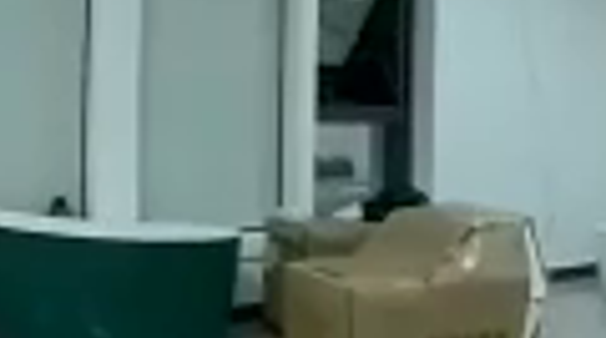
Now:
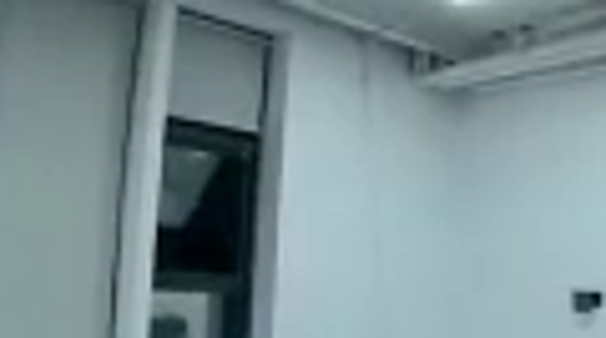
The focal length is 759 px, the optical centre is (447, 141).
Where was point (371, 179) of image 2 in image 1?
[526, 7]
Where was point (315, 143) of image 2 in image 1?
out of view
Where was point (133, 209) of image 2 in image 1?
[294, 46]
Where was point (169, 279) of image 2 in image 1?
[332, 113]
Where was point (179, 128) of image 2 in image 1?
out of view
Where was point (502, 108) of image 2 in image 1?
out of view
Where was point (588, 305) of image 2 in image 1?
out of view
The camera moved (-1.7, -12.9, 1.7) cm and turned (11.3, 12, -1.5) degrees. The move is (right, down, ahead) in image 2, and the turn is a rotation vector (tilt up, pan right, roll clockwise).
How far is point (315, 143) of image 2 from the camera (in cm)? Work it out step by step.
Match in image 1: out of view, so can't triangulate
Depth by eye ~ 442.3 cm
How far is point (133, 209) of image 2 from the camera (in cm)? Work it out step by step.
Match in image 1: (294, 46)
Lens distortion: too large to triangulate
Depth by eye ~ 360.4 cm
